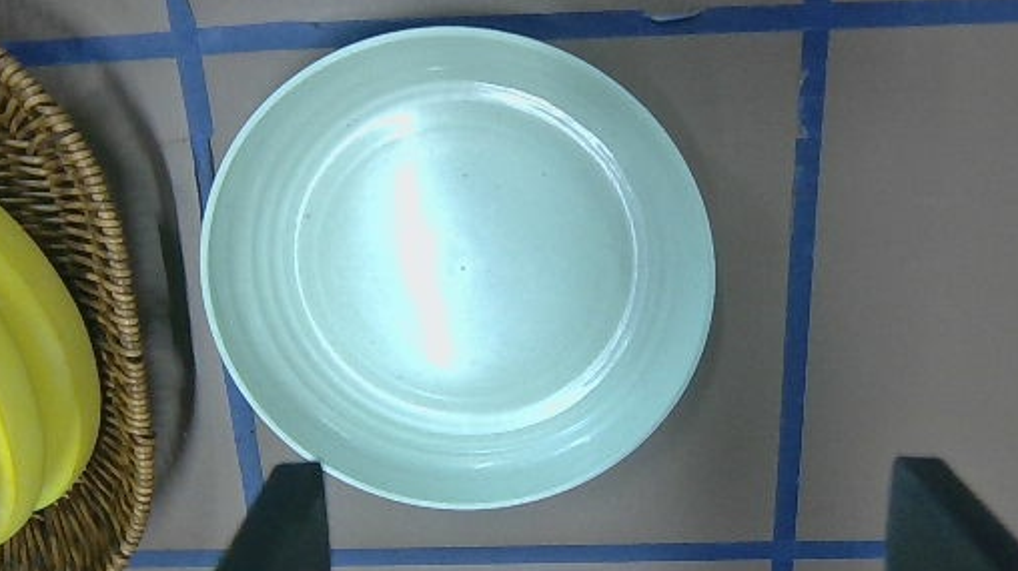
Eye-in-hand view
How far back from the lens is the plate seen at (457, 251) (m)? 0.373 metres
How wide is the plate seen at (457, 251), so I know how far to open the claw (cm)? 19.7 centimetres
